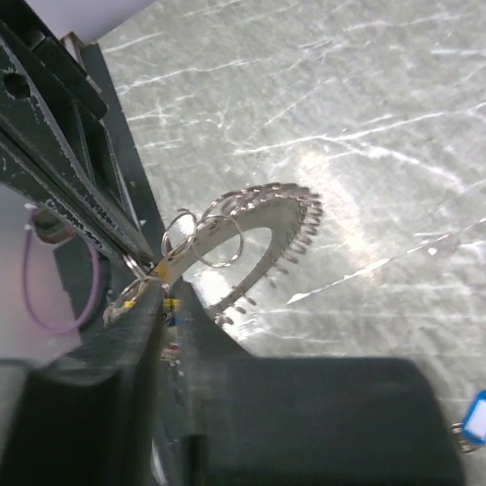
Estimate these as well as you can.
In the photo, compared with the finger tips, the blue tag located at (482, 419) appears lower.
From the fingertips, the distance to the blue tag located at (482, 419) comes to 35.9 cm.
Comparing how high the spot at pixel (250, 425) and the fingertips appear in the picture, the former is lower.
